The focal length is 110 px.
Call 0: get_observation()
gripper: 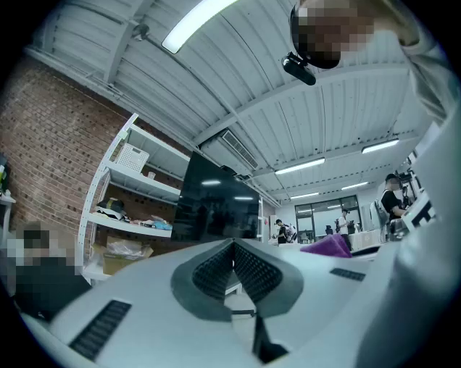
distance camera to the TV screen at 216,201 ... 0.96 meters
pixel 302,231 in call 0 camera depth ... 4.23 meters
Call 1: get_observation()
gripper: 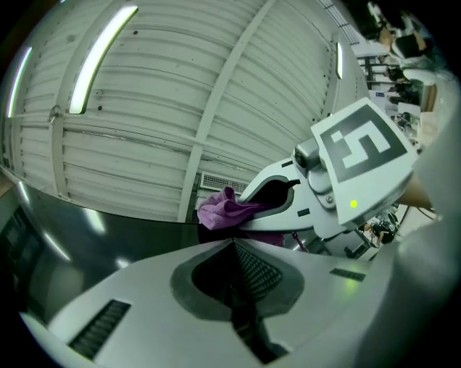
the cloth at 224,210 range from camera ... 0.13 meters
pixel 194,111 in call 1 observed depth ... 1.01 meters
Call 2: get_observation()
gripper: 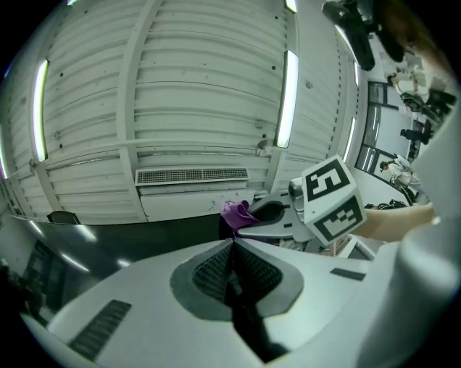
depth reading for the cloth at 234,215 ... 0.19 meters
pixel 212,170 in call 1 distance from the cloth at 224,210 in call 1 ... 1.24 meters
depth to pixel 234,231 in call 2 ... 0.19 meters
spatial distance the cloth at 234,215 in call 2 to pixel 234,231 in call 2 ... 0.03 meters
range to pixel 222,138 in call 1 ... 1.22 meters
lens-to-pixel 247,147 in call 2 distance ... 1.39 meters
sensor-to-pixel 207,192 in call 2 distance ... 1.17 meters
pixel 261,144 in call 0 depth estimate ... 2.25 meters
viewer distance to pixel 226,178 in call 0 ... 1.12 meters
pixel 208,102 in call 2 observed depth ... 1.02 meters
